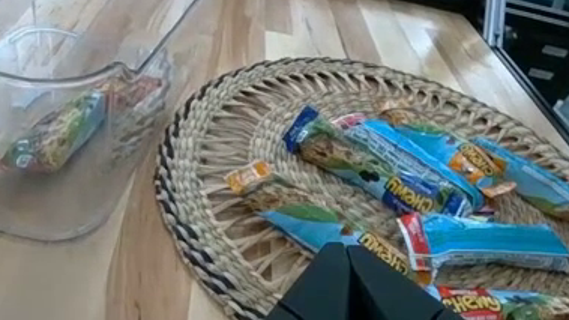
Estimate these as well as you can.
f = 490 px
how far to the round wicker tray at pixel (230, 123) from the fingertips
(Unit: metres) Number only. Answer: 0.25
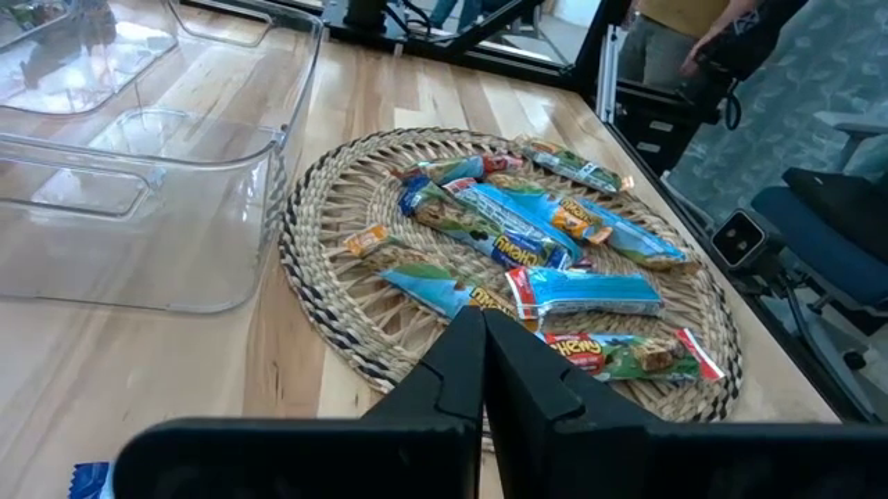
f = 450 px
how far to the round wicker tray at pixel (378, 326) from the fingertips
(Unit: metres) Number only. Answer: 0.15
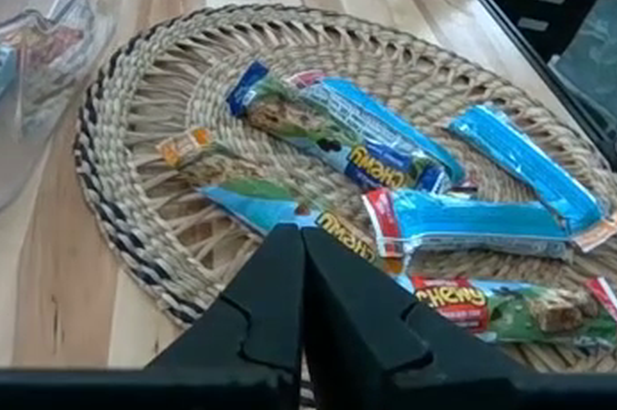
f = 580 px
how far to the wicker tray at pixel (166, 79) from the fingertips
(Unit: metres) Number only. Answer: 0.26
